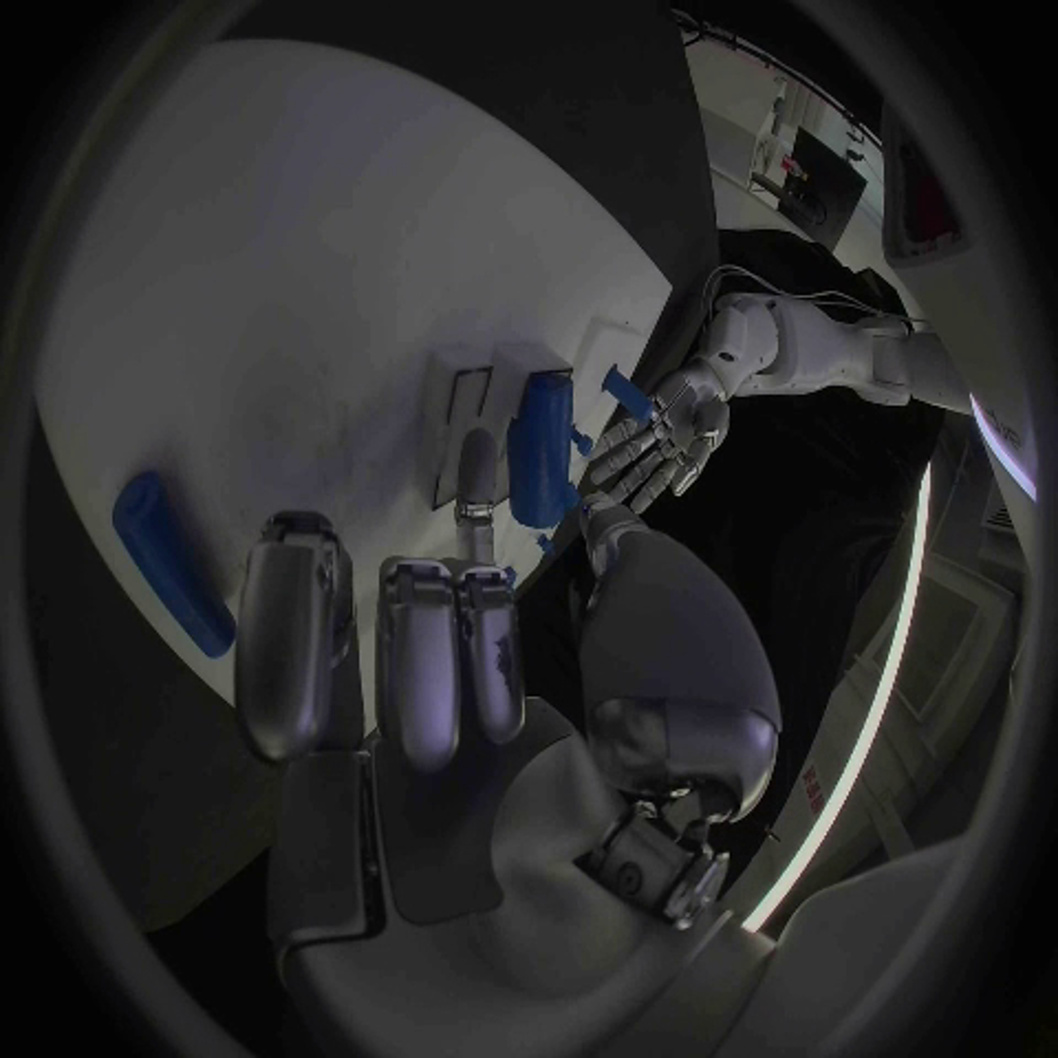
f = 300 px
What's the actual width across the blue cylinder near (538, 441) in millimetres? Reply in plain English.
The span of the blue cylinder near (538, 441) from edge to edge is 29 mm.
